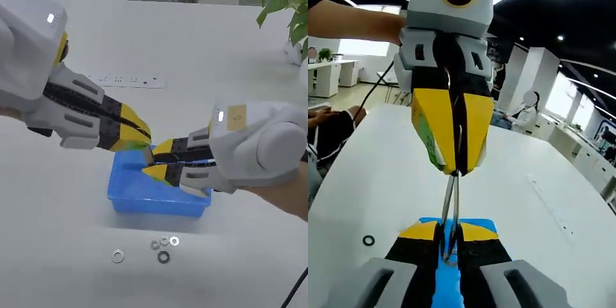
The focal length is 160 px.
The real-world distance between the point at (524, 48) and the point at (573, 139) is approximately 10.5 feet.
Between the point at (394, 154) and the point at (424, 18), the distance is 1.1 feet.
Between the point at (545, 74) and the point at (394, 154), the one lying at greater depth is the point at (545, 74).
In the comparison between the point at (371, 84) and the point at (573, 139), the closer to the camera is the point at (573, 139).
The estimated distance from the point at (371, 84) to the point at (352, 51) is 4.2 feet.
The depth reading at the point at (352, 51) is 9.5 feet.
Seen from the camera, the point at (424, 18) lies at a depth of 0.3 feet.
